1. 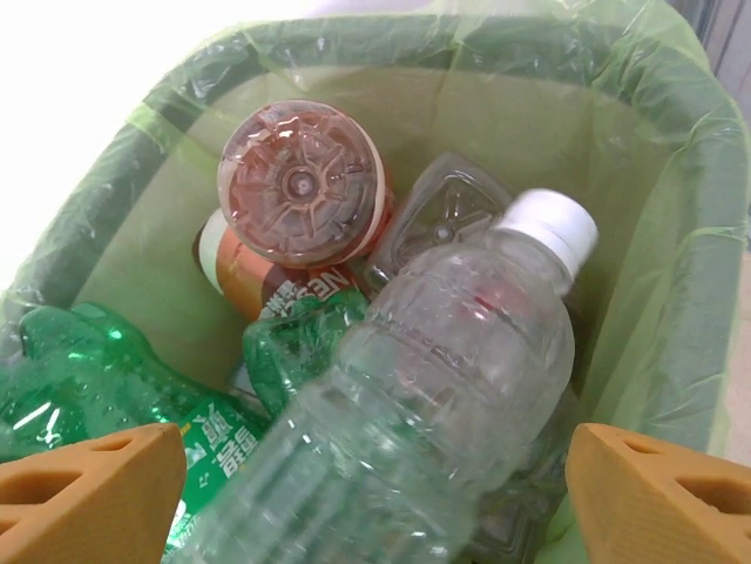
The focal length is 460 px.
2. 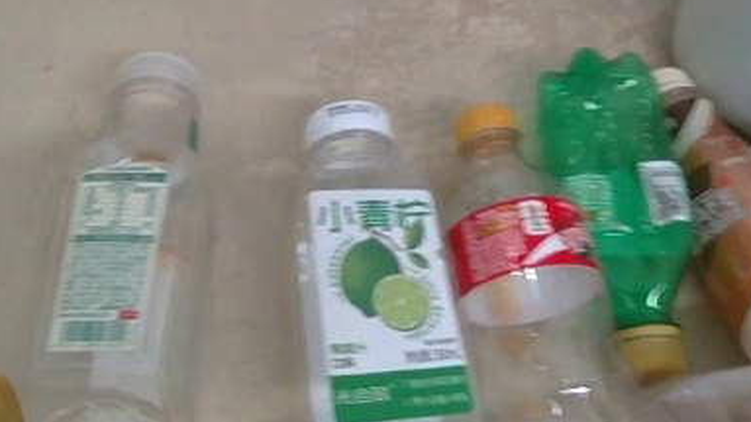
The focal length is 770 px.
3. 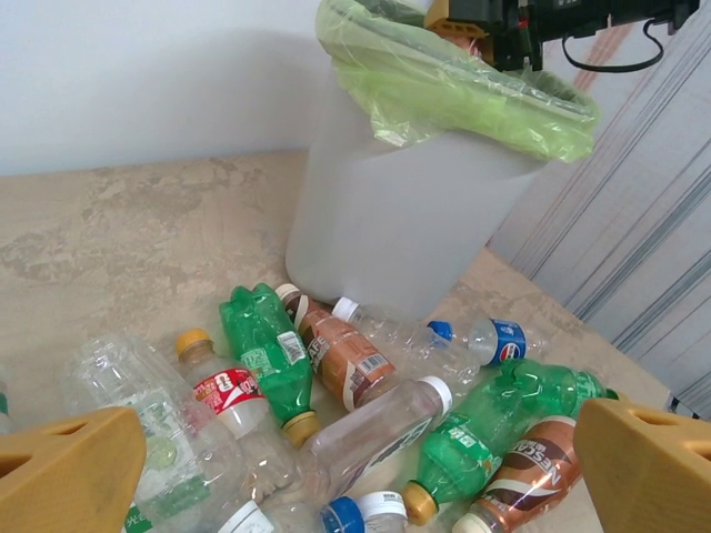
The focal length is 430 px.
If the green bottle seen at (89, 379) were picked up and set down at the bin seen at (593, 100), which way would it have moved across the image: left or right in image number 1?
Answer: right
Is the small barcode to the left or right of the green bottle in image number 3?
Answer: left
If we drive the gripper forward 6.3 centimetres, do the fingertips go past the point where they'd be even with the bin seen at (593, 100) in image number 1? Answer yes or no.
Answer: no
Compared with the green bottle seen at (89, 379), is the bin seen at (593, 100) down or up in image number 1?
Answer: up
